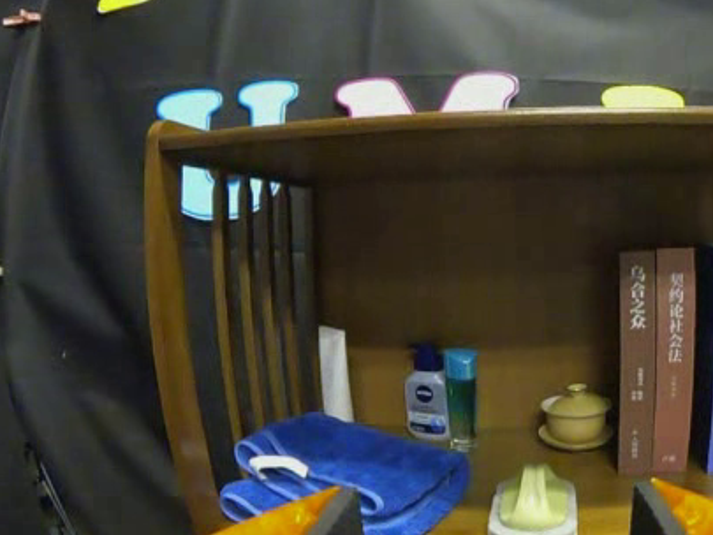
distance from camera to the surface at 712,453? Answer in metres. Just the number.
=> 0.461
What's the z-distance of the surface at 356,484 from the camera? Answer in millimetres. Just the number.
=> 444
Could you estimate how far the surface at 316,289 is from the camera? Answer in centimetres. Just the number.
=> 73.7
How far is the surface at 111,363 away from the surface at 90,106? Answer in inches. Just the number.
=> 26.2
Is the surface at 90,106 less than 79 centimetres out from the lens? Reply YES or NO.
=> NO
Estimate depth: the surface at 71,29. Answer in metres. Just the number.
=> 1.247
